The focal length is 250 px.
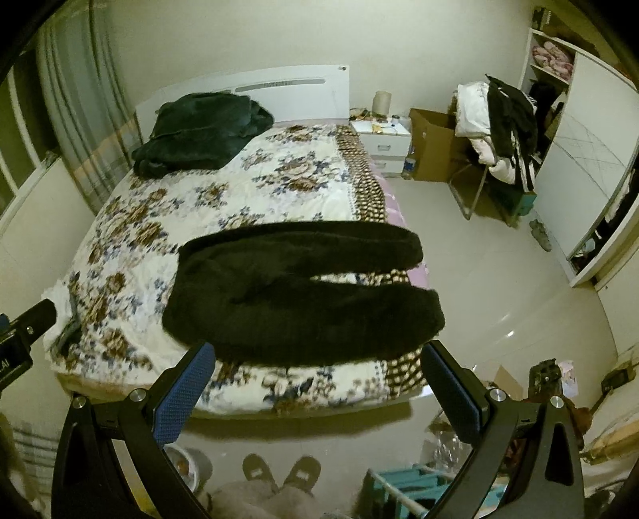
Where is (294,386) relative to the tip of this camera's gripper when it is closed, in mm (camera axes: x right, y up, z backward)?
(-62, -278, -477)

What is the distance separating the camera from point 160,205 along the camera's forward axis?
101.5cm

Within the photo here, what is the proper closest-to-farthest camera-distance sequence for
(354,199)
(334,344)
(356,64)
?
(334,344), (354,199), (356,64)

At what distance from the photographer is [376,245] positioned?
2.595ft

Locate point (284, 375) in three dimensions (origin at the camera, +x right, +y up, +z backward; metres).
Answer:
(-0.091, -0.290, -0.621)

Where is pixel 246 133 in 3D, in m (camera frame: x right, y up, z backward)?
(-0.467, 0.898, -1.373)

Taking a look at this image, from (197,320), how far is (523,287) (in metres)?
1.937

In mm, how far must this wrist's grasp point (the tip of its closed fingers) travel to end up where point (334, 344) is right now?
531

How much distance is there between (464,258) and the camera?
4.704 ft

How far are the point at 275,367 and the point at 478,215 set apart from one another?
195.0cm

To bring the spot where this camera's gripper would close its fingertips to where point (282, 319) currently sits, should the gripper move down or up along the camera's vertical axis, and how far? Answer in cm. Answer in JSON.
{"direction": "down", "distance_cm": 10.2}

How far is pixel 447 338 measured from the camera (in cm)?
112.2

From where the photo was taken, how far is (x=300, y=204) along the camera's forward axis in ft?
3.224

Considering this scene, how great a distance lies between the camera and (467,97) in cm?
117.8

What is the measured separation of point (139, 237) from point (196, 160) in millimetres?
562

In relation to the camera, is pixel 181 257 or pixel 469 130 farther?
pixel 469 130

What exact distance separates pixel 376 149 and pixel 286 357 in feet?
5.334

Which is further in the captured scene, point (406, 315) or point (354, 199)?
point (354, 199)

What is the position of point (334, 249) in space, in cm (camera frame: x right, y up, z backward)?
(5.6, 6.8, -79.4)

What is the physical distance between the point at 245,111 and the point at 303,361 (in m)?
1.565

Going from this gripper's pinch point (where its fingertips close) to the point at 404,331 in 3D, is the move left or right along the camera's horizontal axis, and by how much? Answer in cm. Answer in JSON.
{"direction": "right", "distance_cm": 24.6}

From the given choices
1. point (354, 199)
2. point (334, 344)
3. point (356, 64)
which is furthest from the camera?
point (356, 64)

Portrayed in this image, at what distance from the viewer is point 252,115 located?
55.26 inches

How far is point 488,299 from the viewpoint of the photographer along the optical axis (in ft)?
4.092

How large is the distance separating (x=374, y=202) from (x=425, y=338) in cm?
58.0

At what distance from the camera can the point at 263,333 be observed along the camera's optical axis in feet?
2.109

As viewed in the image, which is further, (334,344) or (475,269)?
(475,269)
